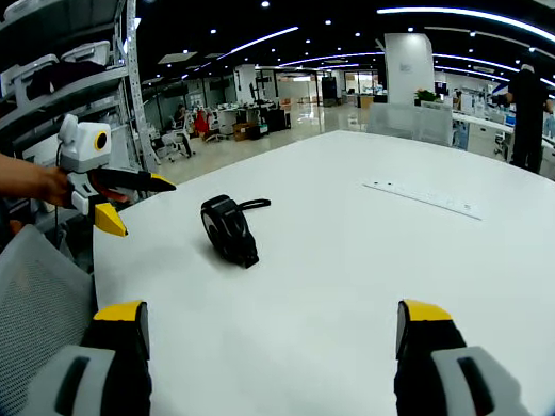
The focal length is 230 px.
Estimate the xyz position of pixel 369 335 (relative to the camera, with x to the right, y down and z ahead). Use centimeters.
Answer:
(9.4, 13.1, 19.1)

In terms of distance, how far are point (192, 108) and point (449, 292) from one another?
6056mm

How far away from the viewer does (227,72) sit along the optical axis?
5118mm

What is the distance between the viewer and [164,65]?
4392mm

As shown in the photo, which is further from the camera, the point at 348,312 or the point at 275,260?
the point at 275,260

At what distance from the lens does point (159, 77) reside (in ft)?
15.323

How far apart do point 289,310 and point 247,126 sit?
4.763 metres

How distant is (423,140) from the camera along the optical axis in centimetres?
85.1

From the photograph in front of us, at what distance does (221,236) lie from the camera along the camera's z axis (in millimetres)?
306

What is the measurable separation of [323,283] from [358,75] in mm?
6222

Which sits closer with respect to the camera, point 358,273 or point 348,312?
point 348,312

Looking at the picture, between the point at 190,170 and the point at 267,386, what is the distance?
3439 millimetres

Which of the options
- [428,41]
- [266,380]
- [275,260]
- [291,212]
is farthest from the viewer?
[428,41]

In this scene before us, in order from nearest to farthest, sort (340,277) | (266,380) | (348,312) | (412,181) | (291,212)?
(266,380) → (348,312) → (340,277) → (291,212) → (412,181)

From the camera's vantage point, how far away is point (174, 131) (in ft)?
13.189

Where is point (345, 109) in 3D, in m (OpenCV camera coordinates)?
(1.670, -2.387, 4.948)

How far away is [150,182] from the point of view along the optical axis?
11.89 inches

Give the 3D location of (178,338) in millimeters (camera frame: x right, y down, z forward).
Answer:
(-110, 148, 205)

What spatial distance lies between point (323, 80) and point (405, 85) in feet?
6.765

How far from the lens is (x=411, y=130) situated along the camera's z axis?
2.895 feet

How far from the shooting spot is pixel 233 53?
15.852 ft

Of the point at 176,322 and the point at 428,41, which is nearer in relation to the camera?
the point at 176,322

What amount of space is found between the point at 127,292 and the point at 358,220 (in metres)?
0.396
